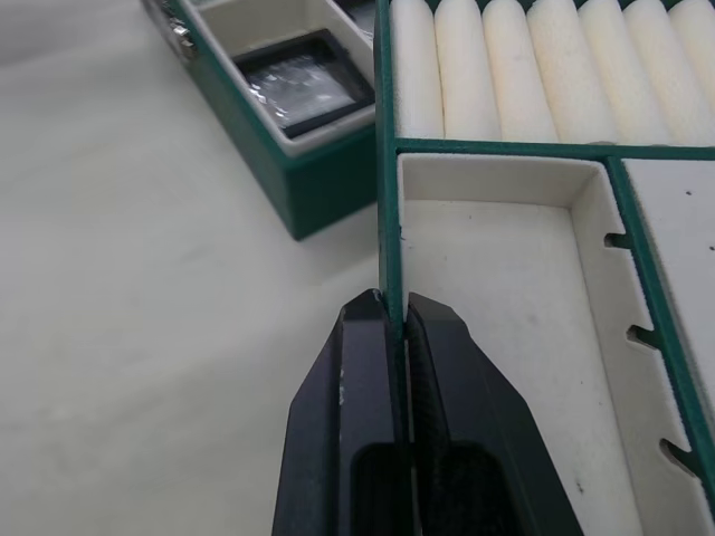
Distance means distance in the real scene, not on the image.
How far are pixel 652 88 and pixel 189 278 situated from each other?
0.194 m

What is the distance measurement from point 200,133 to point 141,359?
131mm

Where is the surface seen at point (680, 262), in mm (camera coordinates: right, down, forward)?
(73, -2, 97)

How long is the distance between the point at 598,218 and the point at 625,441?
5.3 centimetres

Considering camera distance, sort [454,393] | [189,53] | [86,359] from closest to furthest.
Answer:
[454,393] → [86,359] → [189,53]

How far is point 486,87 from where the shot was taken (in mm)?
125

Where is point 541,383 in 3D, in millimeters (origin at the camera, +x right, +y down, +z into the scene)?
(45, 28, 106)

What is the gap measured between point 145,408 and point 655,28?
9.10 inches

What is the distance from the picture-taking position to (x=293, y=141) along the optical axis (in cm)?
17.0

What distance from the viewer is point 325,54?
0.260 m

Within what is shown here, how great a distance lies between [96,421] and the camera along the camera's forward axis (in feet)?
0.579

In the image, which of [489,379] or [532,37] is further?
[532,37]

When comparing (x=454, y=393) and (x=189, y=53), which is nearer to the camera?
(x=454, y=393)

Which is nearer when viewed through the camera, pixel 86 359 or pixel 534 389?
pixel 534 389

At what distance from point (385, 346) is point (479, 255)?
0.057 meters

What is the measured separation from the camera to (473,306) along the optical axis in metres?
0.113

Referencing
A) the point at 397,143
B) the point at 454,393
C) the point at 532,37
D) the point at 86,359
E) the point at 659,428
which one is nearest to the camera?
the point at 454,393

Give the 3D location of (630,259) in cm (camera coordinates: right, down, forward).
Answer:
(6.3, -0.2, 9.9)

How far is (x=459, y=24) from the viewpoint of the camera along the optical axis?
13.4 centimetres

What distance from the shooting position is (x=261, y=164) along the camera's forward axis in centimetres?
20.1

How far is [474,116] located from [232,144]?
0.165m

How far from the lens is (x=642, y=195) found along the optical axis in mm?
105

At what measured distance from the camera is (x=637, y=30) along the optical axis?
141 mm
